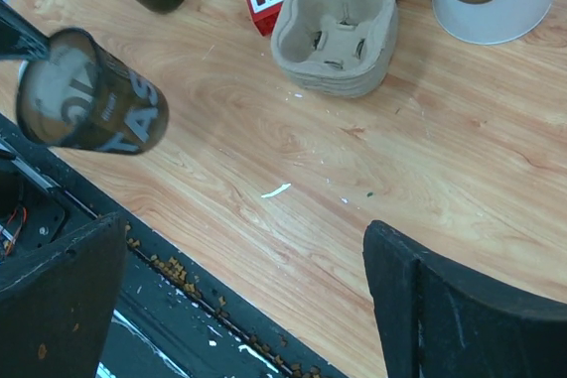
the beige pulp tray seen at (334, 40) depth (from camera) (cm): 42.0
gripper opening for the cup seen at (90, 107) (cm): 7.3
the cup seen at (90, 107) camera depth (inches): 11.0
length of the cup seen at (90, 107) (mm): 102
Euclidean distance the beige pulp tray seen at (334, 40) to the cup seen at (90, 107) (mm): 248
